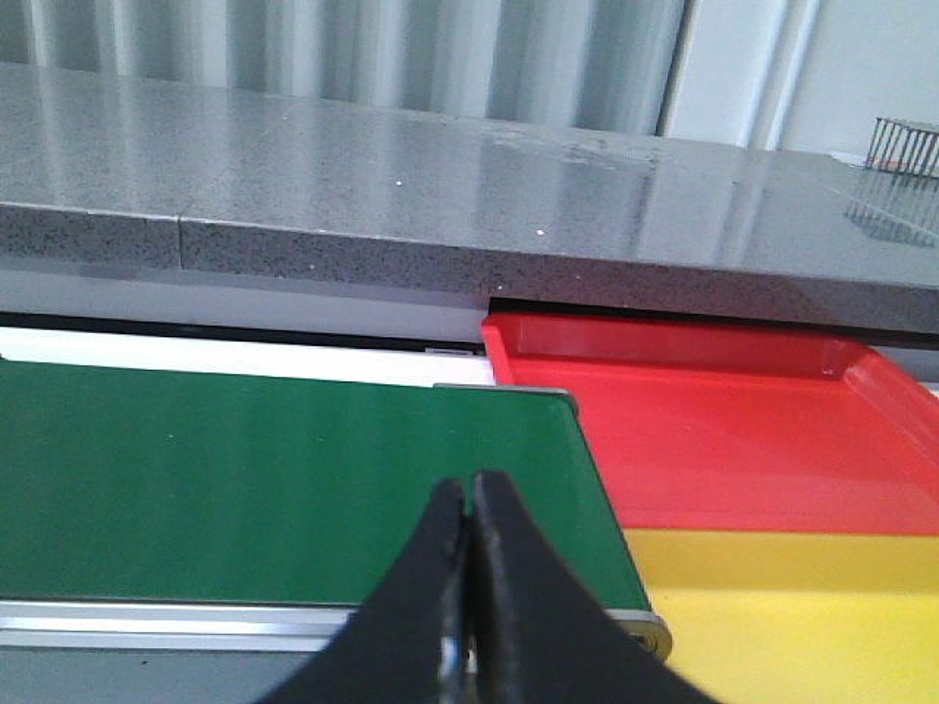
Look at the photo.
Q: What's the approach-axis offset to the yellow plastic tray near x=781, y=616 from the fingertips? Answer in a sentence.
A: In the pointing direction, the distance still to close between the jaws and the yellow plastic tray near x=781, y=616 is 188 millimeters.
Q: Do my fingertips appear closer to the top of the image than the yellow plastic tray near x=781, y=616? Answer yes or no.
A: Yes.
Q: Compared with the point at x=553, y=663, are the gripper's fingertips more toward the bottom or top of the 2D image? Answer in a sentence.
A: The gripper's fingertips are closer to the top edge than the point at x=553, y=663.
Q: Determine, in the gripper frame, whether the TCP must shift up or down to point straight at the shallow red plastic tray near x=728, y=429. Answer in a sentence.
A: In the gripper's own frame, the vertical direction toward the shallow red plastic tray near x=728, y=429 is down.
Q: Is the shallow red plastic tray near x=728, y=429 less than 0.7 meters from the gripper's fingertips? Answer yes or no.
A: Yes.
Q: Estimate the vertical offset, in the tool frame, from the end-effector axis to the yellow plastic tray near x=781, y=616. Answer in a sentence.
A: For the arm to point straight at the yellow plastic tray near x=781, y=616, its up/down shift in the gripper's own frame is 183 millimeters down.
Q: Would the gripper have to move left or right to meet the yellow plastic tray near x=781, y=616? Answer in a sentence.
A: The lateral correction needed for the yellow plastic tray near x=781, y=616 is to the right.
